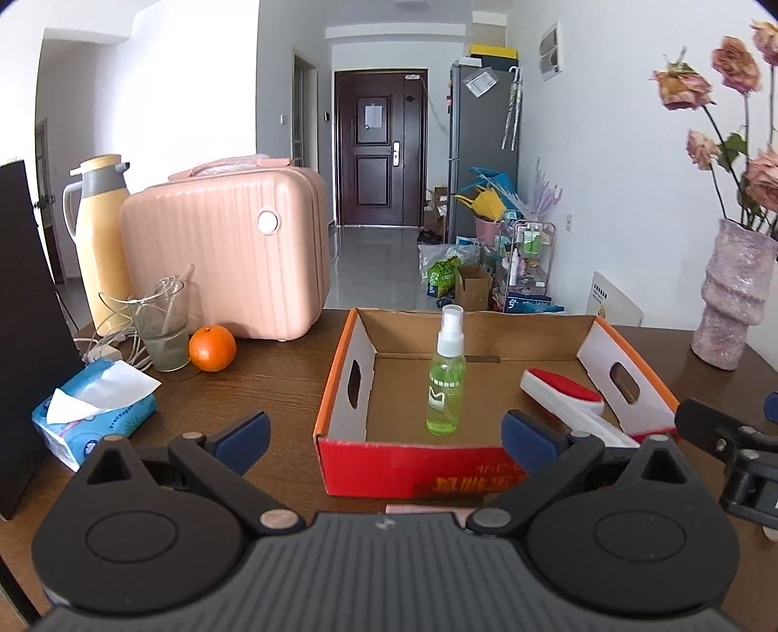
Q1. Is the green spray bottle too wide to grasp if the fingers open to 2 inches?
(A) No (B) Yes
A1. (A) No

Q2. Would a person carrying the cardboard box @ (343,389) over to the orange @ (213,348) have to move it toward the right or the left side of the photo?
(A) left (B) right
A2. (A) left

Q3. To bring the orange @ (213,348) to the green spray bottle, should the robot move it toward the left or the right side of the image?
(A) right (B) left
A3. (A) right

